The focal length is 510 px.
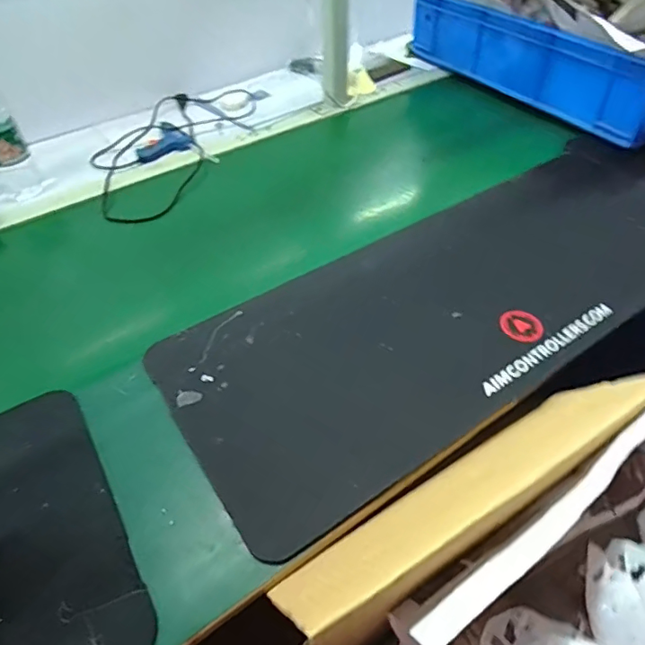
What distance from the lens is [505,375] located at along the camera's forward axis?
1.860ft

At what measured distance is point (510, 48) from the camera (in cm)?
105.7

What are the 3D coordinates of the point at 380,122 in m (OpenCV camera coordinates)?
(0.131, -0.454, 1.155)

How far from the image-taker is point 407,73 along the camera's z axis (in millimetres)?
1228

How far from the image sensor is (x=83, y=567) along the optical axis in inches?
17.27

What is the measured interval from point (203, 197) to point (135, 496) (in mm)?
576

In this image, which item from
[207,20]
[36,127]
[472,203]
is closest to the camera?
[472,203]

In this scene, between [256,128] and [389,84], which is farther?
[389,84]

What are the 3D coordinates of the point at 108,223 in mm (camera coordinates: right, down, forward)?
(-359, -166, 852)

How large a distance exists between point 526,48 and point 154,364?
958mm

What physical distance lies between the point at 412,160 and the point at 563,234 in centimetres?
54.1

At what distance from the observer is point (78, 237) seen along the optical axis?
2.749 ft

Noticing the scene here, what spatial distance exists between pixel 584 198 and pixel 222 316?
574 millimetres

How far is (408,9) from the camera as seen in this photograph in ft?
4.582

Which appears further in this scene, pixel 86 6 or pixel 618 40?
pixel 86 6

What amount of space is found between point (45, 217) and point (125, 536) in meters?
0.587

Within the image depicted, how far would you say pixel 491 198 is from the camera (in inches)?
30.64

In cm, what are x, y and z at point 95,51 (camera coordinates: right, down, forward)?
(-48.8, -58.3, 109.6)

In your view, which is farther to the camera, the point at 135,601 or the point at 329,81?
the point at 329,81

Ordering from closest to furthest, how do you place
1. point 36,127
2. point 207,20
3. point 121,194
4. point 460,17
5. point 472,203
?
point 472,203 < point 121,194 < point 36,127 < point 460,17 < point 207,20

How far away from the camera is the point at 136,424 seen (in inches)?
21.00

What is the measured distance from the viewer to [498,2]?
1.031 m

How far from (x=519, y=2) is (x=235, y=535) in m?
1.080
